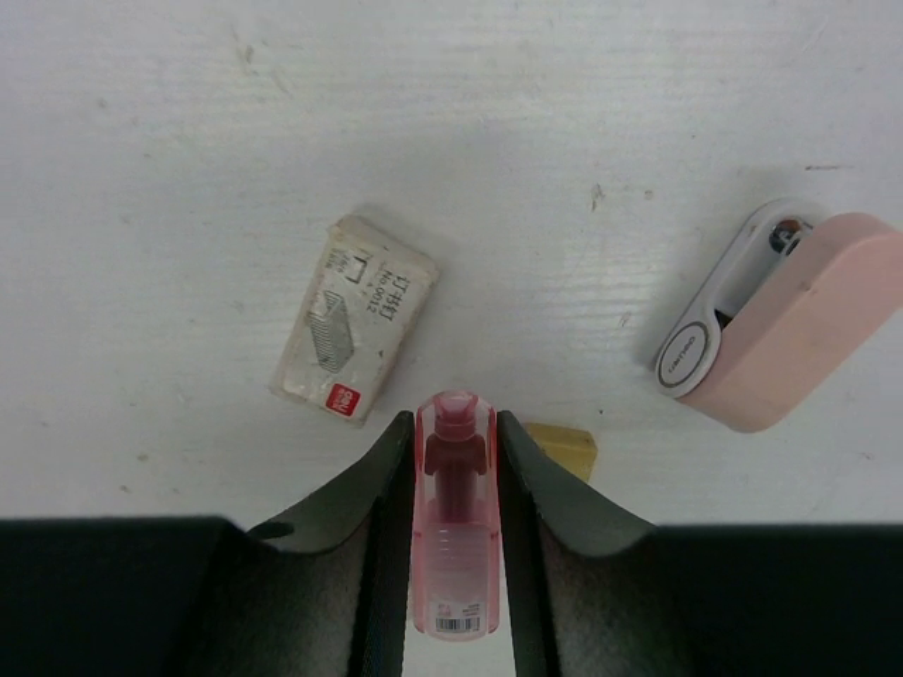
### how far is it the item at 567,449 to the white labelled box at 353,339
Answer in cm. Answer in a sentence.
The Euclidean distance from the item at 567,449 to the white labelled box at 353,339 measures 7.3cm.

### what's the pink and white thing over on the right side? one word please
stapler

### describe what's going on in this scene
a dark two-fingered gripper is over a white, slightly marked surface, with a translucent pink item with a barcode label between its fingers. a small worn box with chinese text and a red deli logo lies left of centre, and a pink and white stapler is on the right. part of a yellowish object shows from behind the gripper.

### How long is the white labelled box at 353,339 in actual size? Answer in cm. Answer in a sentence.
Judging from the image, the white labelled box at 353,339 is about 5.4cm long.

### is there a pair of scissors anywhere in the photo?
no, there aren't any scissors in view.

